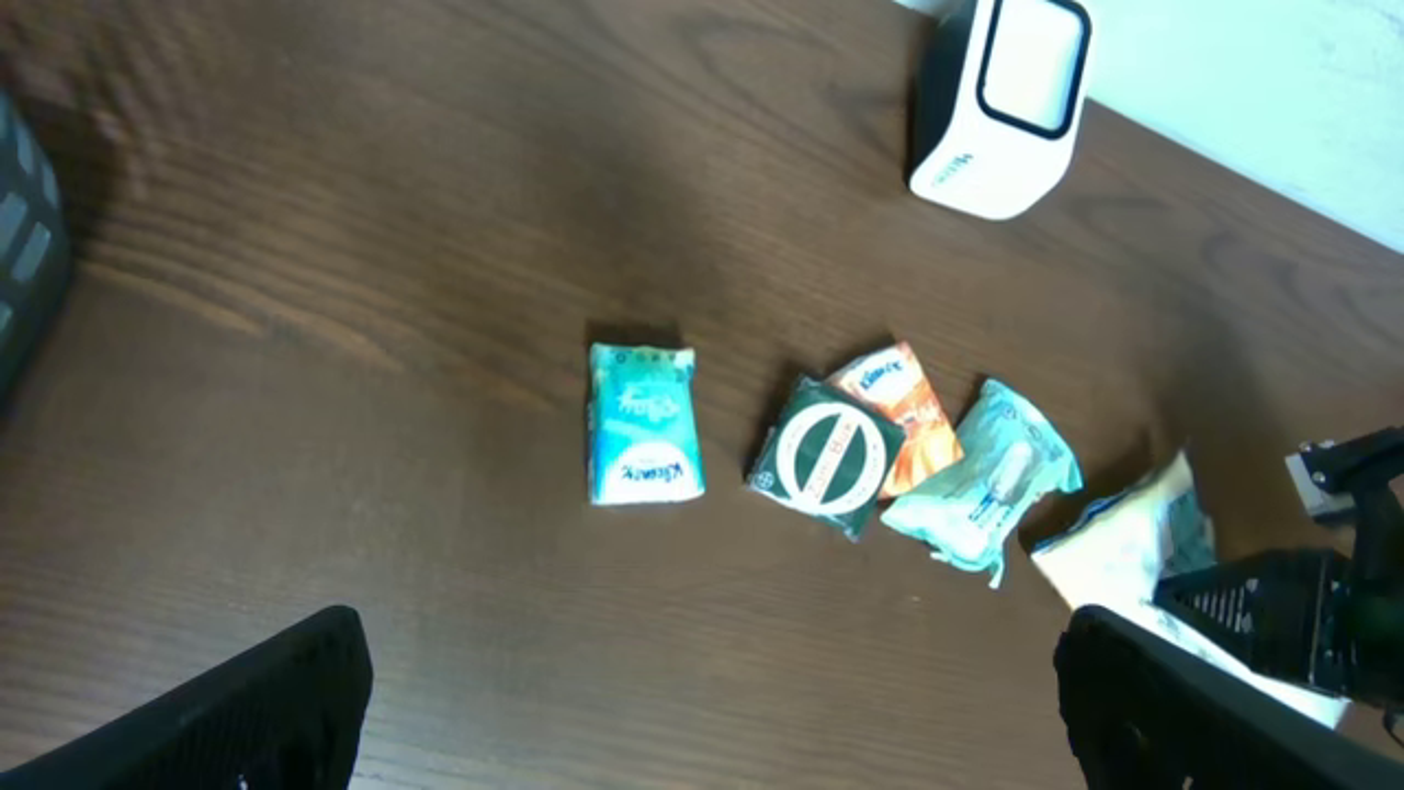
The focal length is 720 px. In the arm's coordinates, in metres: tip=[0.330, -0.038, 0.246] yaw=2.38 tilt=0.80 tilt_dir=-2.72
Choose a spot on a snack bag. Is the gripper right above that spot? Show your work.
Snack bag: pixel (885, 380)
Going straight down, the gripper lands at: (499, 607)
Error right in the picture ≈ 0.190 m
Error up in the picture ≈ 0.120 m
Picture right, in the arm's axes = (cos(yaw), sin(yaw)) = (cos(2.38), sin(2.38)) = (-0.724, 0.690)
Picture up, in the arm's axes = (-sin(yaw), cos(yaw)) = (-0.690, -0.724)
Move = error right * picture right + error up * picture up = 0.190 * (-0.724, 0.690) + 0.120 * (-0.690, -0.724) = (-0.220, 0.044) m
Target = tip + move = (0.330, -0.038) + (-0.220, 0.044) = (0.110, 0.006) m
Length of the move = sqrt((-0.220)^2 + 0.044^2) = 0.224 m
Lined up (within 0.02 m)? 0.224 >= 0.02, so no
